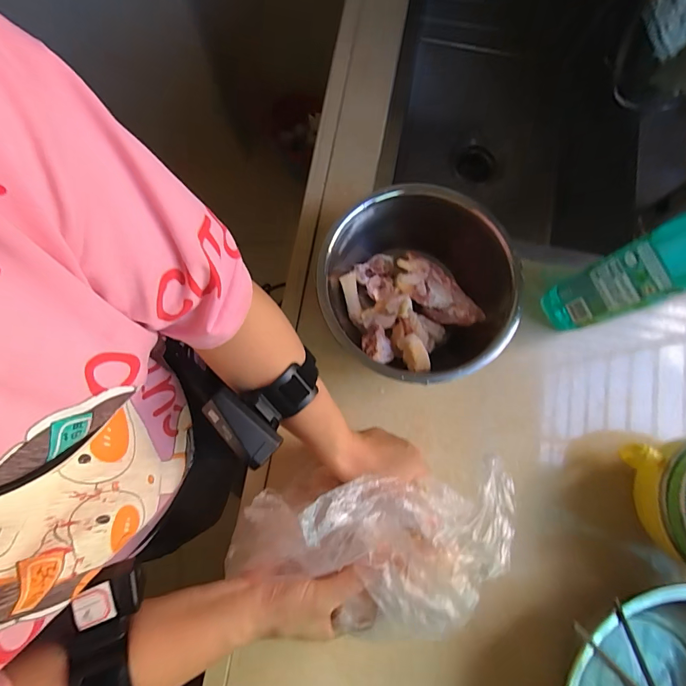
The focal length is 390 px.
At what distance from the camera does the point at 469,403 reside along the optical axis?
470mm

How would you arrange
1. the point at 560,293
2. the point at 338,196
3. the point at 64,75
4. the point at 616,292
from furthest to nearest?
the point at 338,196 → the point at 560,293 → the point at 616,292 → the point at 64,75

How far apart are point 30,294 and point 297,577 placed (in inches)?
10.69

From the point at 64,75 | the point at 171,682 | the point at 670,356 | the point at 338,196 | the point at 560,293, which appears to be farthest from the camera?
the point at 670,356

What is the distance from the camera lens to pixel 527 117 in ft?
2.718

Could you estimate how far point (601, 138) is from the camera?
0.786 m

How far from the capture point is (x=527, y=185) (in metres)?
0.884

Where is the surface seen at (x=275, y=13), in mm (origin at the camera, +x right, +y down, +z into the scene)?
(-184, -906, 1077)

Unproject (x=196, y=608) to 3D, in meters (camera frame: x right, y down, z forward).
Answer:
(-0.115, 0.209, 0.307)

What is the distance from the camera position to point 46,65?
0.176m

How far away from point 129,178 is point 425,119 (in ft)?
2.767

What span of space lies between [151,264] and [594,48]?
0.906 meters

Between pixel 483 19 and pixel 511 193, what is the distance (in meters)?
0.340

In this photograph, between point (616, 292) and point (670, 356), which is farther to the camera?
point (670, 356)

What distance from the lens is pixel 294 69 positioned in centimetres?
119.2

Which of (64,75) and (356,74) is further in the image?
(356,74)

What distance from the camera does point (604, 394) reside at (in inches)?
49.41

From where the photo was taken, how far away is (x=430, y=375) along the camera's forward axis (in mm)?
400

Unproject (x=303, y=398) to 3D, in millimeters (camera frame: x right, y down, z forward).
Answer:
(-34, 48, 338)

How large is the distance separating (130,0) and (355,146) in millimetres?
1094

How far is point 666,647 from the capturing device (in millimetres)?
437

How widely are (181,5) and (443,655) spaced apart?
5.265 ft

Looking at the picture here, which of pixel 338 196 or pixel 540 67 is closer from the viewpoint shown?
pixel 338 196
